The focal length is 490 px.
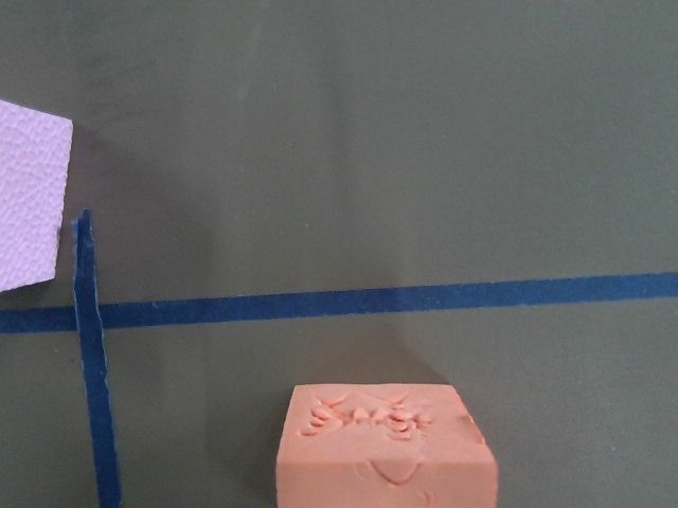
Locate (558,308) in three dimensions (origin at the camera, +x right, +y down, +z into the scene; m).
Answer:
(0.085, 0.020, 0.192)

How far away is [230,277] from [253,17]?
0.097 m

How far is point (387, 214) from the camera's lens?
0.188m

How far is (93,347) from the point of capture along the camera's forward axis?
0.632 feet

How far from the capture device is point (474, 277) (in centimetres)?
19.0

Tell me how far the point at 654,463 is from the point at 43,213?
0.254m

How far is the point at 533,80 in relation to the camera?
18.3cm

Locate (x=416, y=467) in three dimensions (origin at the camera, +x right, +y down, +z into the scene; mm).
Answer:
(21, 58, 135)

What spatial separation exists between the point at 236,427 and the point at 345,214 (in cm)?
9.5

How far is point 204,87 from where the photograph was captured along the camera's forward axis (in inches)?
7.22

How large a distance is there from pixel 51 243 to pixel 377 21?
0.146m

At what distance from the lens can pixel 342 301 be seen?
191mm

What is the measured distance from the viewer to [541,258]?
0.190 meters

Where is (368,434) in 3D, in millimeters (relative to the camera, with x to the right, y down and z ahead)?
(9, 54, 151)

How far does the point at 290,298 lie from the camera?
0.191 meters

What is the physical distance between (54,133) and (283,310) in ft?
0.339

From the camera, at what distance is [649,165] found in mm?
186

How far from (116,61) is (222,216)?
0.226ft
